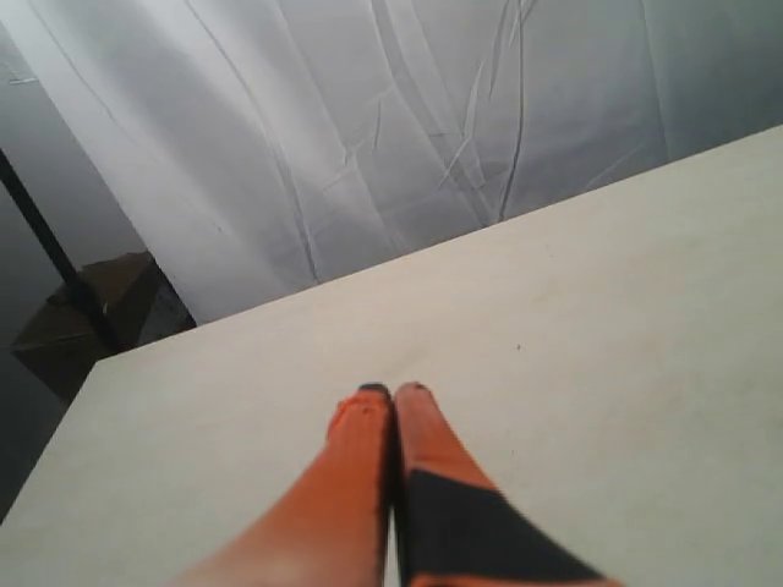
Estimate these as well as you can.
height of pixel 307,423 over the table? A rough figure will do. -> 0 mm
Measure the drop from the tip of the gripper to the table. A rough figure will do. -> 252 mm
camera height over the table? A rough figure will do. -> 334 mm
